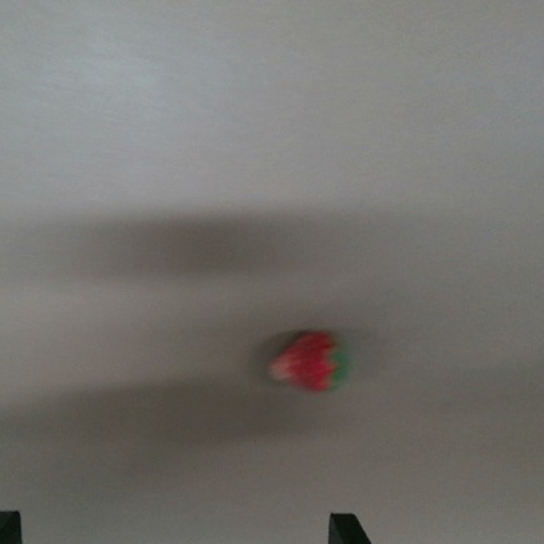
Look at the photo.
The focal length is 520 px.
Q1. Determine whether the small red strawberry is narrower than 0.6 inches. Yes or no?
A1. No

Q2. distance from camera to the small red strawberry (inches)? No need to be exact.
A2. About 10 inches from the camera.

